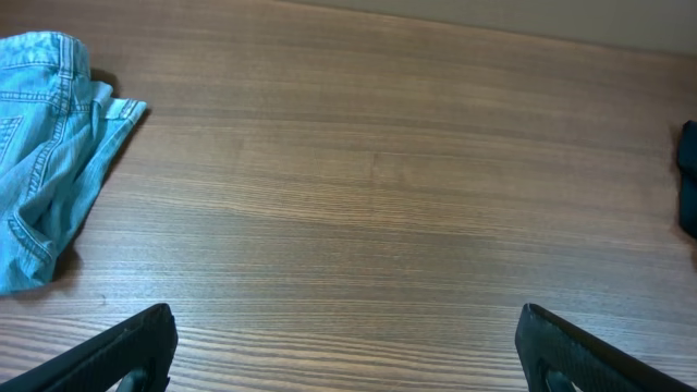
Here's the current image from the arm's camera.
1. Is the denim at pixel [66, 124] at a distance of less than 30 cm from the tips of the gripper fingers? (Y/N)
N
